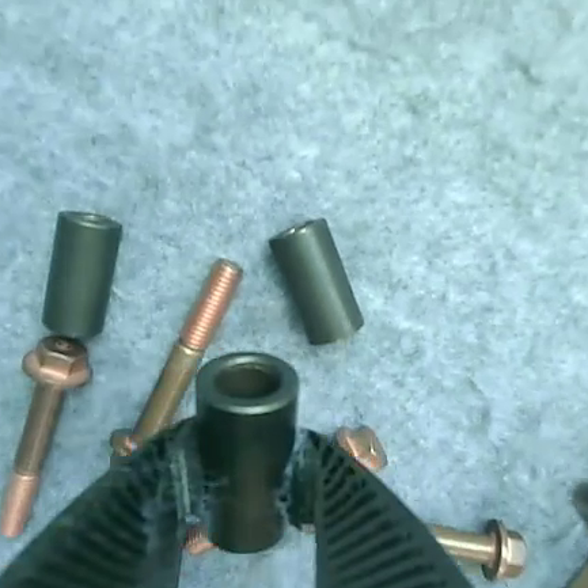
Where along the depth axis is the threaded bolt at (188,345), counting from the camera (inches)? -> Estimated at 7.3 in.
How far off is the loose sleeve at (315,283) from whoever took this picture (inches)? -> It's 6.8 in away.
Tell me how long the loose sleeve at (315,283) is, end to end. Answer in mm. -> close to 34 mm
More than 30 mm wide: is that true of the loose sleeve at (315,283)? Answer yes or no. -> No
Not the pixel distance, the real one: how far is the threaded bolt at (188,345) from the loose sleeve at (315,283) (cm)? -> Best guess: 4.4 cm.
